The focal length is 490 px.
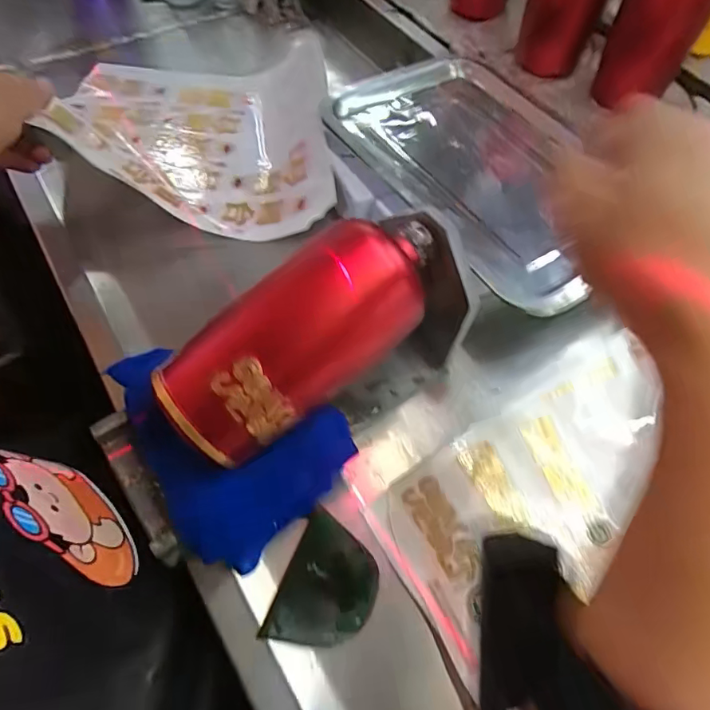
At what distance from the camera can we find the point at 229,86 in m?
0.622

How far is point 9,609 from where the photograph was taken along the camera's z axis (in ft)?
0.661

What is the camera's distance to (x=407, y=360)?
386 mm

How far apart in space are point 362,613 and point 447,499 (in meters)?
0.090

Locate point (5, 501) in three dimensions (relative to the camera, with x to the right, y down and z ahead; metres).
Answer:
(-0.179, 0.075, 0.251)

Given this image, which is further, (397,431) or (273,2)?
(273,2)

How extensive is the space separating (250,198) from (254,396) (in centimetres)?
28.9

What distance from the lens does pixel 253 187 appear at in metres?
0.497

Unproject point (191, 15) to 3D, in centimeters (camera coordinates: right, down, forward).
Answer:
(-21.5, -44.6, 64.3)

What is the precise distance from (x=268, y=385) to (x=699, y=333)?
7.82 inches

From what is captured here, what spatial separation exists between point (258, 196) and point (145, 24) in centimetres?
34.5

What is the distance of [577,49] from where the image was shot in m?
0.565

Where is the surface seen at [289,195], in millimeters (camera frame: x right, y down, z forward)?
(-63, -156, 477)

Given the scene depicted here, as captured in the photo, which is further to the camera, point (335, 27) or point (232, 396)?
point (335, 27)

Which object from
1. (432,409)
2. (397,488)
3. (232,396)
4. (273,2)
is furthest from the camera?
(273,2)

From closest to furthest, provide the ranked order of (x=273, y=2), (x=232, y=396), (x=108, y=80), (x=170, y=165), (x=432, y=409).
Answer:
(x=232, y=396)
(x=432, y=409)
(x=170, y=165)
(x=108, y=80)
(x=273, y=2)

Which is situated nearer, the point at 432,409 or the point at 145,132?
the point at 432,409

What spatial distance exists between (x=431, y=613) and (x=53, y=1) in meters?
1.008

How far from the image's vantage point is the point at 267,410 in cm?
27.5

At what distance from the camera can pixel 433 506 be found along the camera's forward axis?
1.096 ft

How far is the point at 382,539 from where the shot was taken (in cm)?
33.2

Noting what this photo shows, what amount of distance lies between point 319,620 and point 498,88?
53.0 centimetres

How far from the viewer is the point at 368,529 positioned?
0.336 metres
